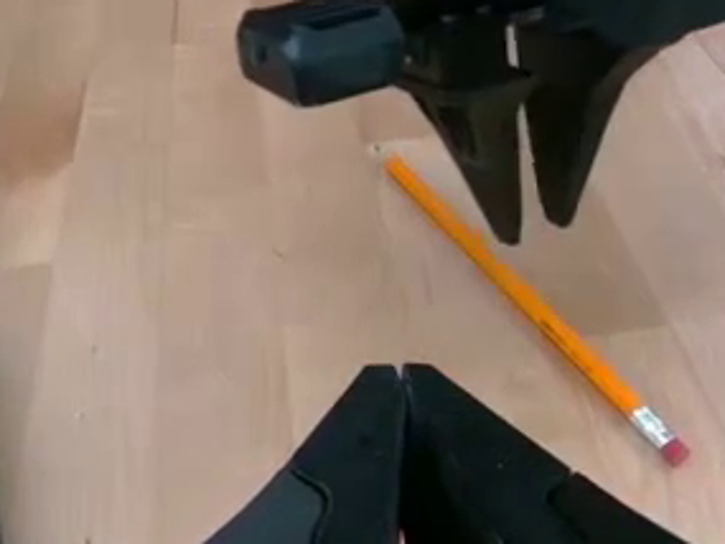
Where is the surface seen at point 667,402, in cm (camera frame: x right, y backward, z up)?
(10.2, -28.5, -4.4)

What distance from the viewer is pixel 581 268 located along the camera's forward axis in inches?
13.04

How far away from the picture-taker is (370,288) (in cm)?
32.4

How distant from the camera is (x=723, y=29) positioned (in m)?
0.459

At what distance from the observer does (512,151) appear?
0.911 feet

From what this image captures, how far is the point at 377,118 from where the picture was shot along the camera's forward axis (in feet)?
1.329

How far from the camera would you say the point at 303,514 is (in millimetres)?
66

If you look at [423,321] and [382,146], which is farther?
[382,146]

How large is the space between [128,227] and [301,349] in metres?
0.105

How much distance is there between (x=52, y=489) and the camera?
0.854ft

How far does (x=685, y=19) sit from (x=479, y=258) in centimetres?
13.7

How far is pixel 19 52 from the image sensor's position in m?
0.461

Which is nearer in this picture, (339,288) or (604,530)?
(604,530)

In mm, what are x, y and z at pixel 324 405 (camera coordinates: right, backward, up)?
(-14, -284, -46)

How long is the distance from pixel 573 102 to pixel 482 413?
217mm

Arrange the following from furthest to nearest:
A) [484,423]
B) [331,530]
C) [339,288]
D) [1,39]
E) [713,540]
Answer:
1. [1,39]
2. [339,288]
3. [713,540]
4. [484,423]
5. [331,530]

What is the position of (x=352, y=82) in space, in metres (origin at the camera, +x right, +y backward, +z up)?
(-0.003, -0.226, 0.052)

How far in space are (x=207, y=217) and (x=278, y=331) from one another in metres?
0.076

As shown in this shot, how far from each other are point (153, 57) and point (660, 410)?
1.055 ft

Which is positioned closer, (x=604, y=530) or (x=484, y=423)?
(x=604, y=530)

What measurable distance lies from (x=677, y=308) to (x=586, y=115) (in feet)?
0.276

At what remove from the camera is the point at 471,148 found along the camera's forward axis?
27.6 cm

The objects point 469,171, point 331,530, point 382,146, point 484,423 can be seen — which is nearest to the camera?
point 331,530
